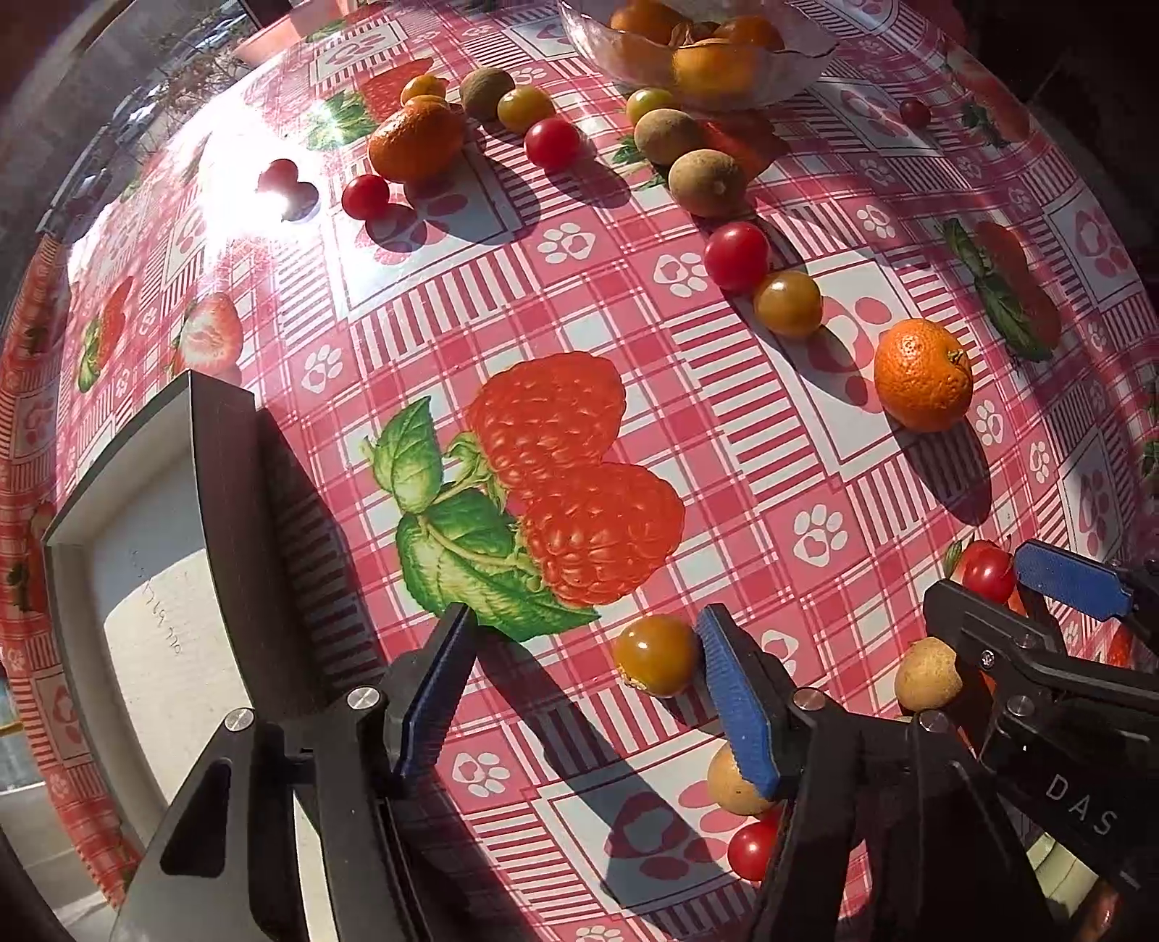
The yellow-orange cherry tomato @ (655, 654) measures 2 cm across.
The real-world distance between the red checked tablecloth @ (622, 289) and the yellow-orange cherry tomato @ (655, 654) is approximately 11 cm.
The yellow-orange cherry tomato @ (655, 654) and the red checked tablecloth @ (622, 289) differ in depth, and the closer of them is the yellow-orange cherry tomato.
